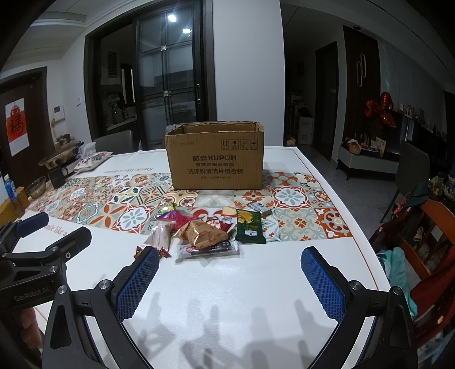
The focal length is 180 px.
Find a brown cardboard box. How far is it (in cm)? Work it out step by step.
Position in the image: (207, 155)
Opposite edges: (167, 155), (263, 155)
Size in pixels = 263 - 167 = 96 px
Actual size ≈ 22.9 cm
Distance = focal length · actual size / size in pixels = 180 · 22.9 / 96 = 42.9 cm
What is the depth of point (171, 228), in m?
0.313
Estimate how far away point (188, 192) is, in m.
0.449
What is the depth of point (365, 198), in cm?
163.0
